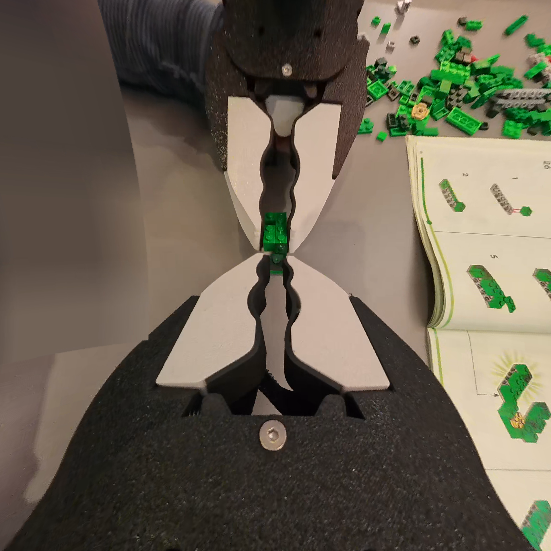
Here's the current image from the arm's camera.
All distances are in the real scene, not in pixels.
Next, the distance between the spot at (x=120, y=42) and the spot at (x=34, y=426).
Looks like 313 mm.
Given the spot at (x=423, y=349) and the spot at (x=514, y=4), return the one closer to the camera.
The spot at (x=423, y=349), I think.
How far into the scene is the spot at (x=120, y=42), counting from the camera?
The spot at (x=120, y=42) sits about 191 mm away.
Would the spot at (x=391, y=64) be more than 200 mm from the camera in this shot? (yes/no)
yes
